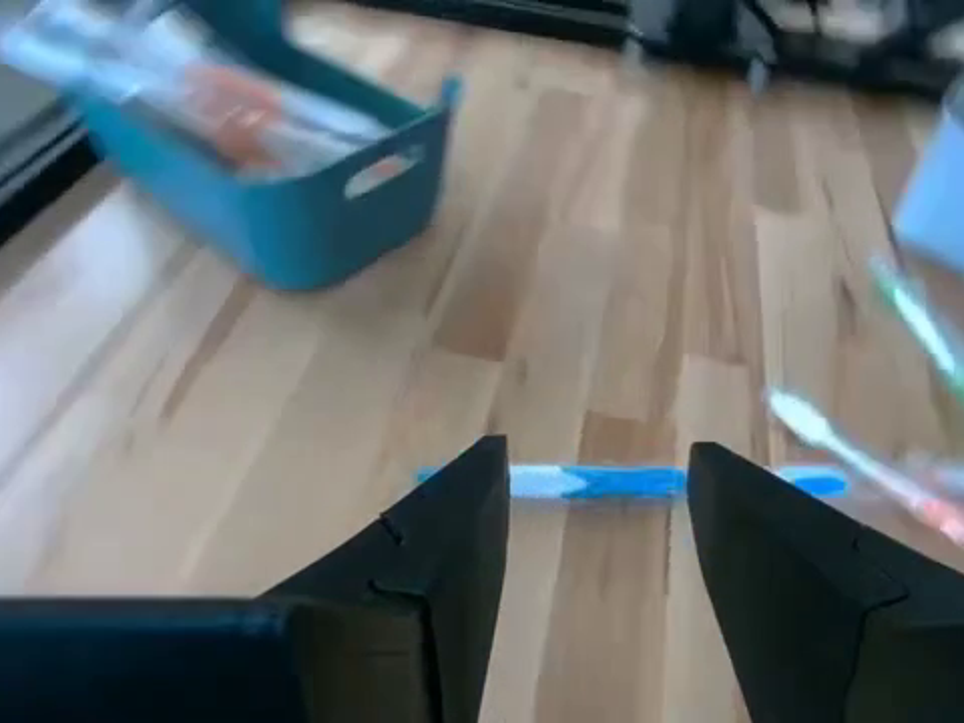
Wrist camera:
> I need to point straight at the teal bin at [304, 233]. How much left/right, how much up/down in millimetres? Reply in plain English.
For the TCP to aim directly at the teal bin, the required in-plane correction is 122mm left and 10mm up.
